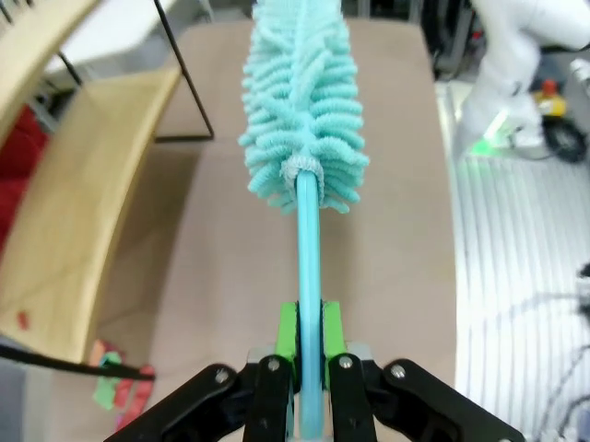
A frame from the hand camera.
Determine whether the shelf near (68, 230) is located at a distance greater than 56 cm from the camera. Yes or no?
=> no
How far from the camera would you say the duster near (302, 110) is? Tell me briefly.
=> Approximately 17.3 cm.
how far is it the tan table near (406, 203) to the shelf near (68, 230)
Tell me briefly.
=> approx 44.9 cm
quick q: the tan table near (406, 203) farther from cam than the surface at (560, 104)? Yes or no?
=> no
Estimate how far the duster near (302, 110) lies from the surface at (336, 67) in the physical scene. Tell me briefly.
=> The distance is about 3.7 cm.
Can you tell how much farther the camera is from the surface at (143, 318) than from the surface at (336, 67)? Tell me briefly.
=> Around 25.3 cm deeper.
